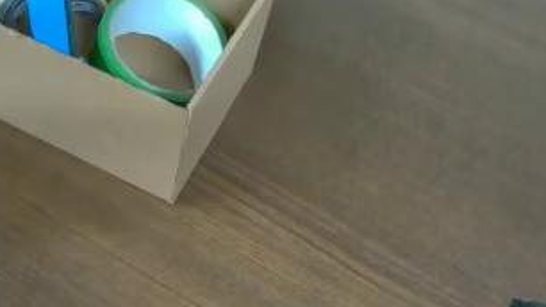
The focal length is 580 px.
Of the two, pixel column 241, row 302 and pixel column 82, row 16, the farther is pixel column 82, row 16.
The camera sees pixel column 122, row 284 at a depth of 344 millimeters.
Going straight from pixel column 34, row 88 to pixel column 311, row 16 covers 263 millimeters.
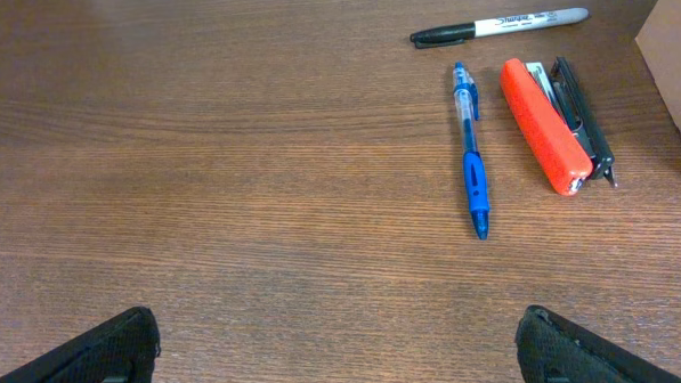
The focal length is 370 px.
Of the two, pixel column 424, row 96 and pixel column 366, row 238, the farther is pixel column 424, row 96.
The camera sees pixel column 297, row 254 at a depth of 222 millimeters.
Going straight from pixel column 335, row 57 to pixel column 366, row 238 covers 172 millimeters.
